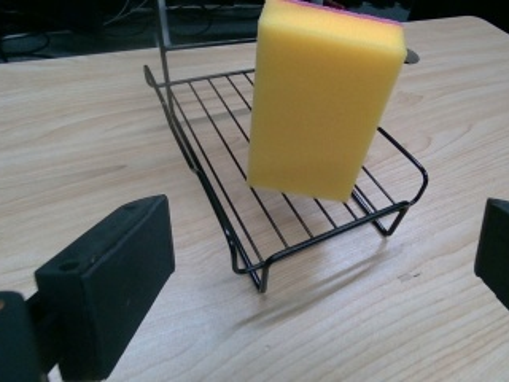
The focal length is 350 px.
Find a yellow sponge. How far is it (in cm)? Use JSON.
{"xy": [330, 51], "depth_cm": 15.9}
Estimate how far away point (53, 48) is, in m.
1.515
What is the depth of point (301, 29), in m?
0.155
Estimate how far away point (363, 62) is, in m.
0.161
